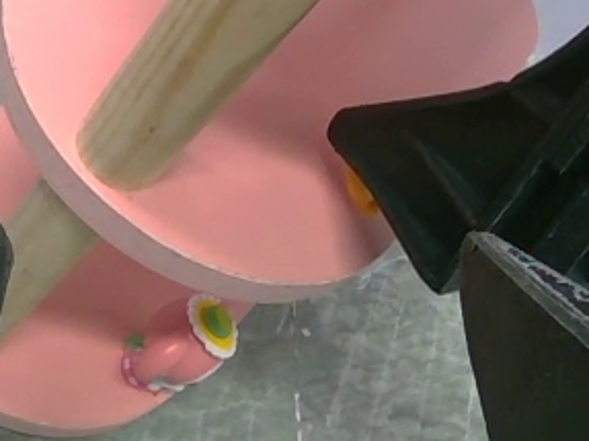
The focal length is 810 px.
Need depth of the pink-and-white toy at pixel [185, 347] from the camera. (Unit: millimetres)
369
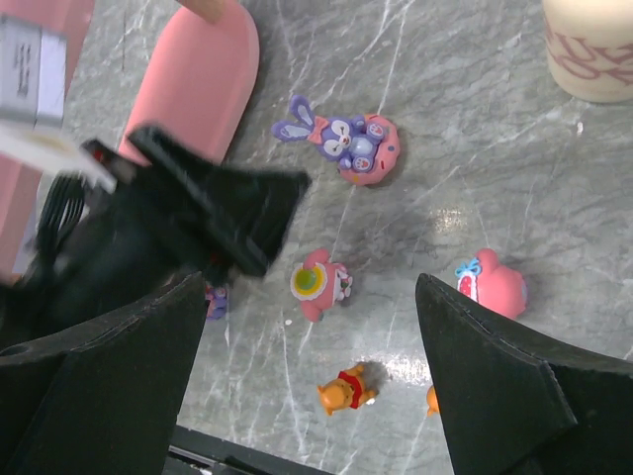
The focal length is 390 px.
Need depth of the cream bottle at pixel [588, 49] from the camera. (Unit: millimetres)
198
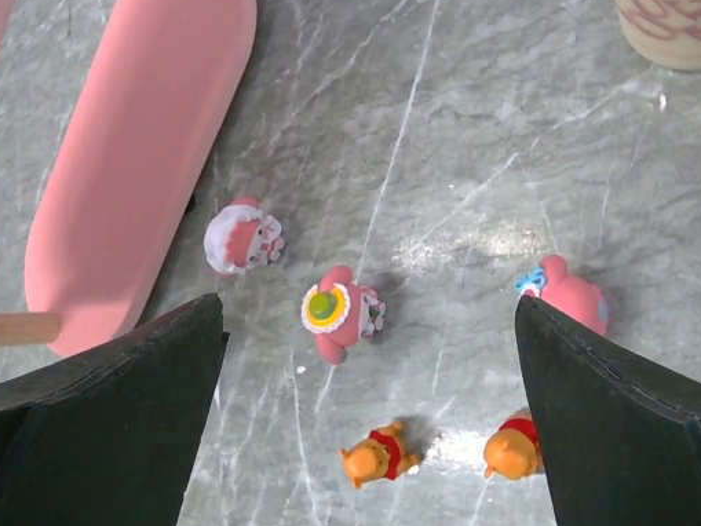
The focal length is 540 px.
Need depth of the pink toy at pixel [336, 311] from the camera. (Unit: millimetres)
324
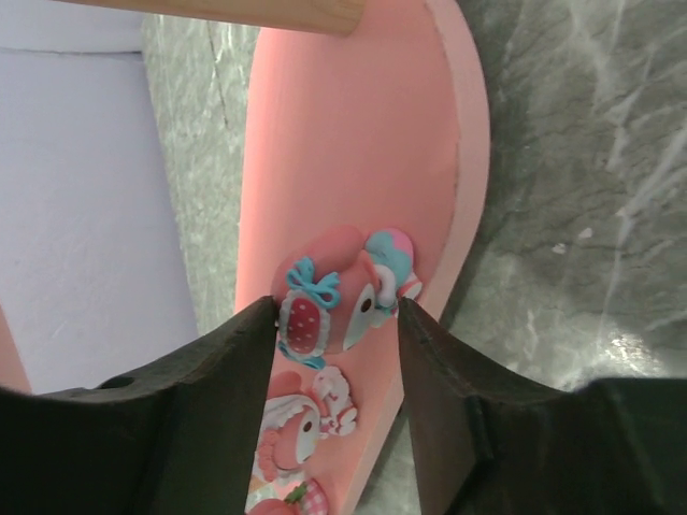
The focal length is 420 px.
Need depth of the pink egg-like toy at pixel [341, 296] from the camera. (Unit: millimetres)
135
